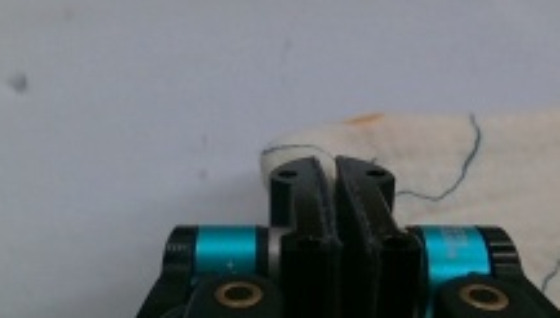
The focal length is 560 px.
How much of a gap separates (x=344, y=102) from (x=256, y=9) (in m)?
0.05

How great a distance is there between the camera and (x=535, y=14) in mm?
234

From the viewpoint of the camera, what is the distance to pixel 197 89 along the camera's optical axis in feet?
0.56

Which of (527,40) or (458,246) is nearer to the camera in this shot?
(458,246)

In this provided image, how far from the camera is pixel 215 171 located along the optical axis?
15.2 cm

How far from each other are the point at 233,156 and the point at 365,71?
2.38 inches

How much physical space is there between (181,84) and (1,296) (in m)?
0.08

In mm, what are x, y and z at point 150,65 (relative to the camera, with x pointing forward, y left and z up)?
(172, 39, 28)

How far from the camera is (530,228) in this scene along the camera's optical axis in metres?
0.16

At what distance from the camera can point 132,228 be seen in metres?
0.14

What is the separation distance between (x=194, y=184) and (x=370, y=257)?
0.08m

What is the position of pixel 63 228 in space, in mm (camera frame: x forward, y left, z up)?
(132, 52, -17)

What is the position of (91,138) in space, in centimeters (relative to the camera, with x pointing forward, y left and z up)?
(15.1, 5.1, 0.6)

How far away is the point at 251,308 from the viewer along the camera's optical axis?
0.07m

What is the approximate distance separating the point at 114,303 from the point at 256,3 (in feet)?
0.40

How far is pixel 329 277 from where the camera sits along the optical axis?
7.9cm

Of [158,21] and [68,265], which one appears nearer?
[68,265]

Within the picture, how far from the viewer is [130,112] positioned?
159 millimetres

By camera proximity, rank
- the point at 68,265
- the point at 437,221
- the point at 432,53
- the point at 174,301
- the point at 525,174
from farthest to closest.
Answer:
the point at 432,53, the point at 525,174, the point at 437,221, the point at 68,265, the point at 174,301

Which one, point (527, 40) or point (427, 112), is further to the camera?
point (527, 40)

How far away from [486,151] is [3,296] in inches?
5.58

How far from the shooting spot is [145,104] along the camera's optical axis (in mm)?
162

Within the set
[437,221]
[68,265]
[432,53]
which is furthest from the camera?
[432,53]
